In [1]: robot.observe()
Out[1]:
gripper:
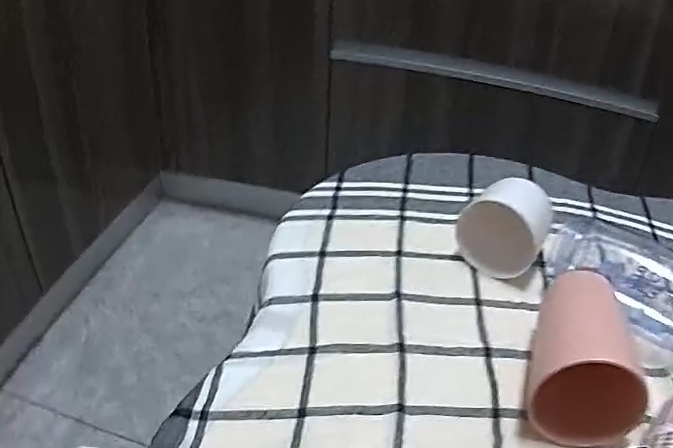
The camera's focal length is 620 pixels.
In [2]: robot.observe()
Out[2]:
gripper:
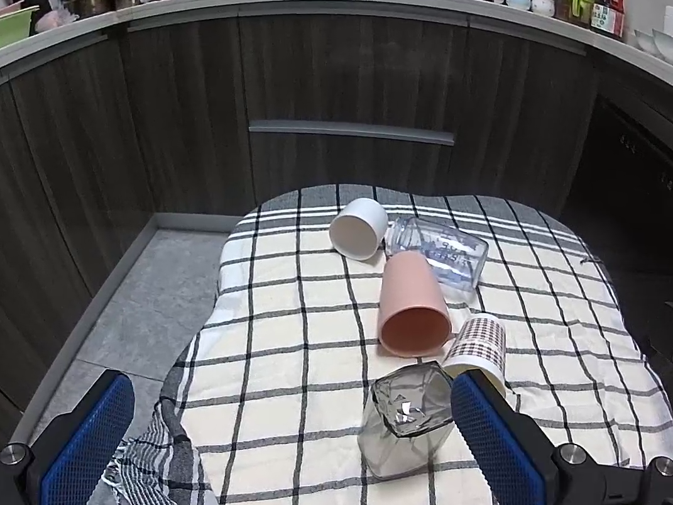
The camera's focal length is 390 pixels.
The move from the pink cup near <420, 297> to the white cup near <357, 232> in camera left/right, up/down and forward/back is 0.04 m left, 0.07 m up and 0.13 m forward.
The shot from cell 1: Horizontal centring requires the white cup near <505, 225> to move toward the left.
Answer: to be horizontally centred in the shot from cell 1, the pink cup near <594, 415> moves left.
